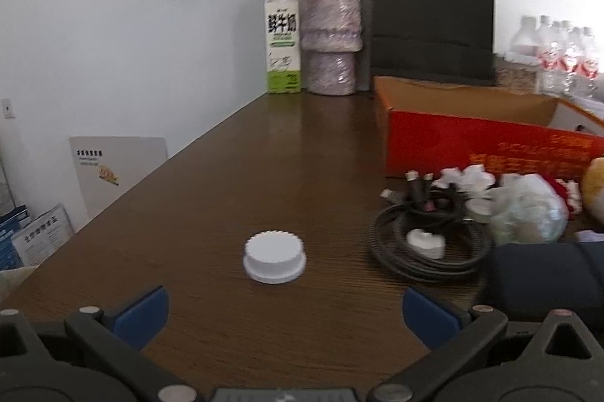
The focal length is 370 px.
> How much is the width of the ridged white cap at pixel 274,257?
It's about 4.0 centimetres across.
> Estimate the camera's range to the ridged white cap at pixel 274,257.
22.8 centimetres or so.
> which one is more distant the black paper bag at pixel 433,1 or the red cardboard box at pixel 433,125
The black paper bag is the more distant one.
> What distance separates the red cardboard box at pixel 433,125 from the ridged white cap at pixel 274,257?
Just about 21.2 centimetres.
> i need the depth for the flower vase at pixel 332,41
Approximately 68.8 centimetres.
